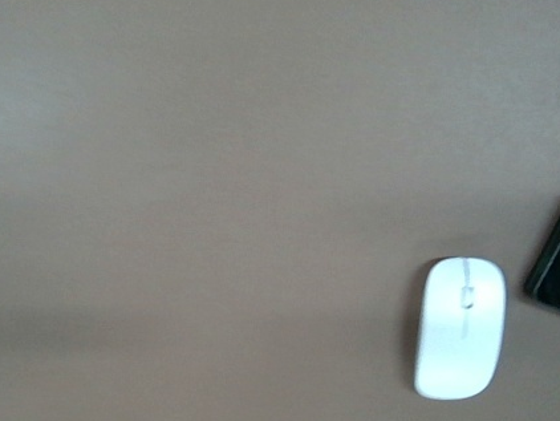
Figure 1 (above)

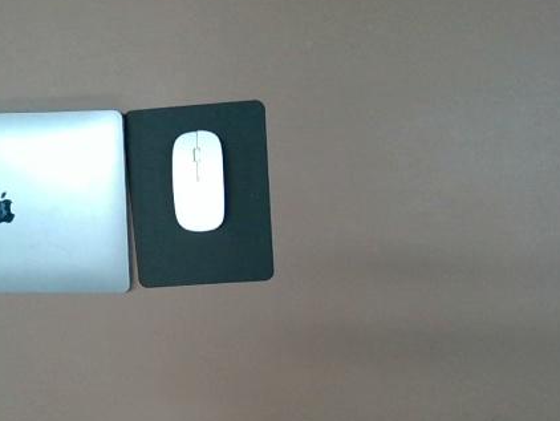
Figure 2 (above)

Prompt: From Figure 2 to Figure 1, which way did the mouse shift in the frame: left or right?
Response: Right

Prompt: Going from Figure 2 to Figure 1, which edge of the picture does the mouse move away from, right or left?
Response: Left

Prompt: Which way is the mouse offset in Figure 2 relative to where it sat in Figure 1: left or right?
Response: Left

